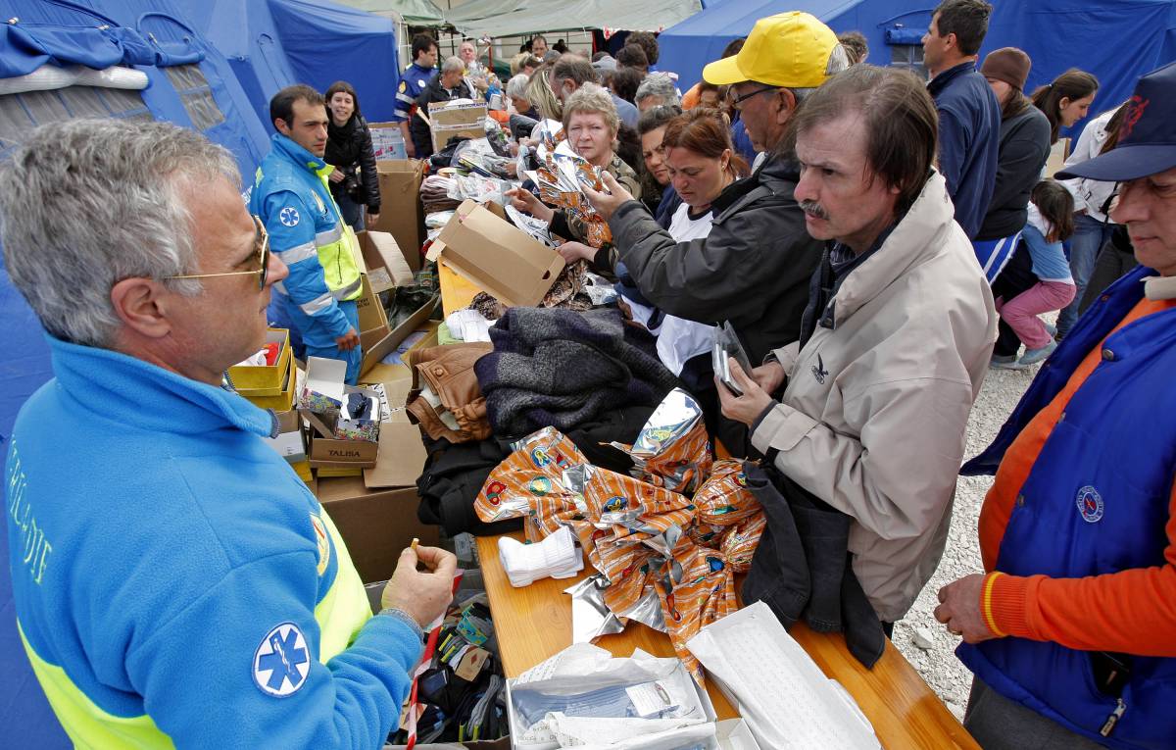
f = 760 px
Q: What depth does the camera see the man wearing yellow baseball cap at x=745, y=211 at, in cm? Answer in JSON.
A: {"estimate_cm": 138}
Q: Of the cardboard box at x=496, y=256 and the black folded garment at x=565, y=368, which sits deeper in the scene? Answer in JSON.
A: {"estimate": "cardboard box"}
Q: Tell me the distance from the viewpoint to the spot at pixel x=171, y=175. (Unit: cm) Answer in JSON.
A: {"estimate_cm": 81}
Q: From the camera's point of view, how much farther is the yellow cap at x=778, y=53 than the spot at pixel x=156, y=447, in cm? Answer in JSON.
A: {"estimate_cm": 70}
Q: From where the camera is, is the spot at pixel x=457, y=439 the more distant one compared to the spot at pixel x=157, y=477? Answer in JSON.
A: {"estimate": true}
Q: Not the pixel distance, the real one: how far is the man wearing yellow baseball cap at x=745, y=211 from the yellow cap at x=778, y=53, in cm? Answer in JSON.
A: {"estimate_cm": 37}
